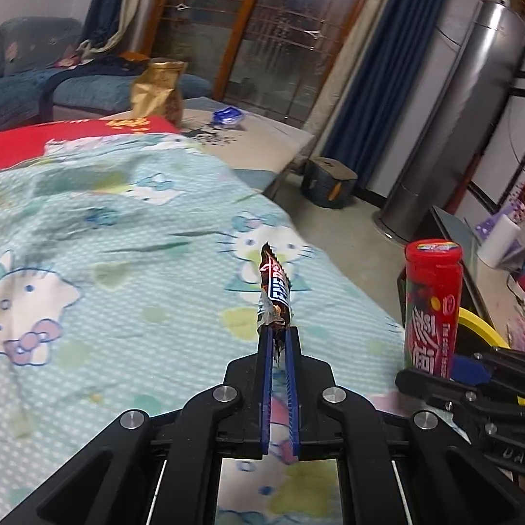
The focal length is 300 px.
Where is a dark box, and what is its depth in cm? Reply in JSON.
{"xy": [329, 182], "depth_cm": 171.8}
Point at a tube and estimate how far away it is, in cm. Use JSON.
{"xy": [432, 305], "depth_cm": 14.5}
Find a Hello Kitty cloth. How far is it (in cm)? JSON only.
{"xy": [88, 259], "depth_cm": 19.4}
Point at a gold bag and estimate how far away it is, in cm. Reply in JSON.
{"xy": [158, 90], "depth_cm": 76.4}
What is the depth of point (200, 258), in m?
0.248
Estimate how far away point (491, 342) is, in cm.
42.2
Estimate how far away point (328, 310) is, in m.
0.253
